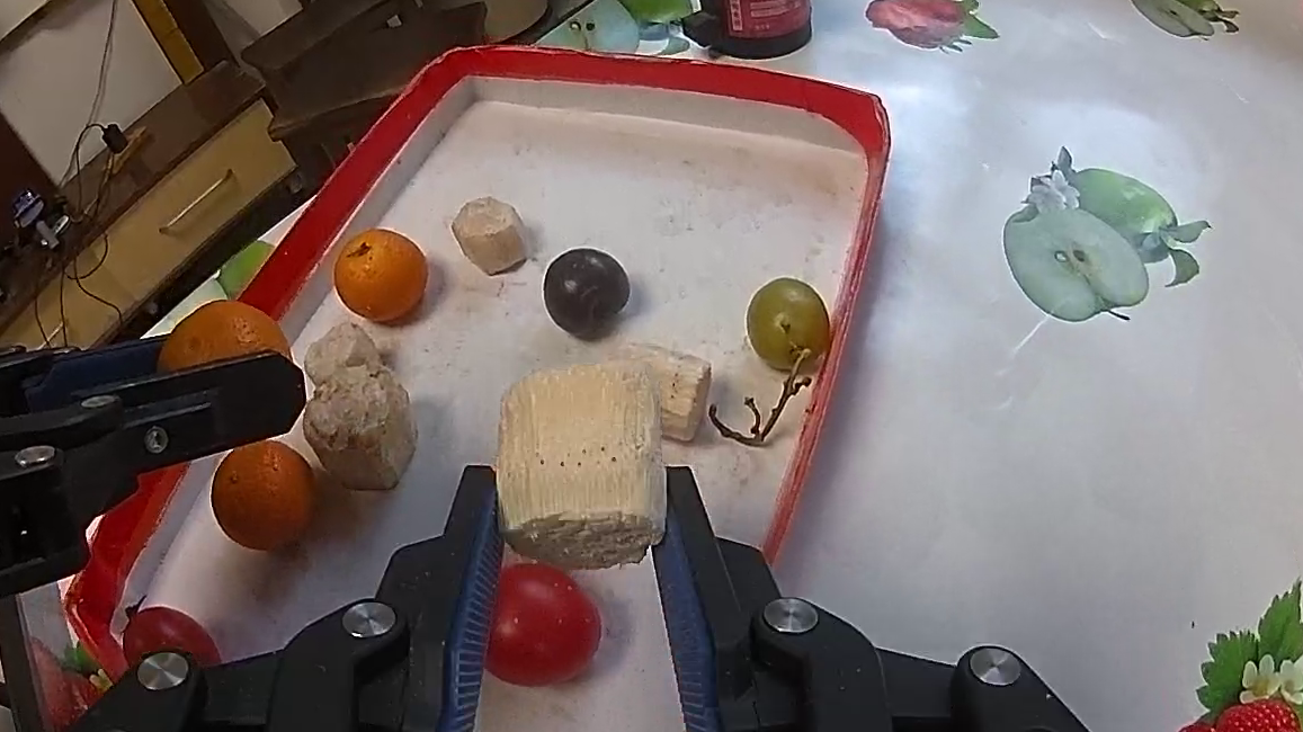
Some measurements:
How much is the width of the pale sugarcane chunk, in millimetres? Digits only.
28
